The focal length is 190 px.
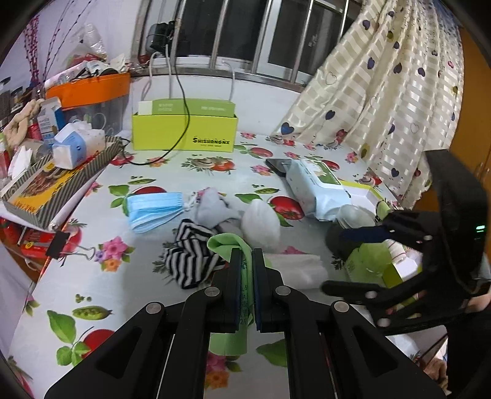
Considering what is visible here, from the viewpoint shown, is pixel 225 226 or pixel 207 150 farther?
pixel 207 150

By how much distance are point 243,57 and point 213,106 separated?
14.36 inches

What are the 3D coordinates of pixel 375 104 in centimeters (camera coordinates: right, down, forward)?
(54.4, -42.1, 55.6)

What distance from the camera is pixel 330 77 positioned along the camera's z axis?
1.630ft

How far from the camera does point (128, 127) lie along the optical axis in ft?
1.808

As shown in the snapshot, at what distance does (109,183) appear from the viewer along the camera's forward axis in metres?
0.296

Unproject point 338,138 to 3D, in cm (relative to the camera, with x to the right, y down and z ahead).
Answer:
(37.6, -27.0, 65.5)

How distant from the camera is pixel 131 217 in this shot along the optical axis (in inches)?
8.93

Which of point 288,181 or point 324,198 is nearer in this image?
point 324,198

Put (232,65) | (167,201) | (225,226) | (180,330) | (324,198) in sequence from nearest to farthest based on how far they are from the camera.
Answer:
(180,330) → (225,226) → (167,201) → (324,198) → (232,65)

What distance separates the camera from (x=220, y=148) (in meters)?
0.476

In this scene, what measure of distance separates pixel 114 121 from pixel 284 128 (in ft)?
1.952

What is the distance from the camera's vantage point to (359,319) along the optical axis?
5.5 cm

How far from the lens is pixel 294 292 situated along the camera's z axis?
0.076m

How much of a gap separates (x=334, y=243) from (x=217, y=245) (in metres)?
0.199

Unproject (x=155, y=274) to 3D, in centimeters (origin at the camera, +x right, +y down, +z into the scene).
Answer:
(-10.3, 7.9, 19.1)

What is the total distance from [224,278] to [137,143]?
1.503 ft

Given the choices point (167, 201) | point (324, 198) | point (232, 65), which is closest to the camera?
point (167, 201)

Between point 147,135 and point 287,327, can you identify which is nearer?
point 287,327

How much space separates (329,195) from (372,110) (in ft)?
2.002

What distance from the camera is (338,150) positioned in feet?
2.116

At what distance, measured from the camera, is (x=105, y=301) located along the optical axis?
146 millimetres
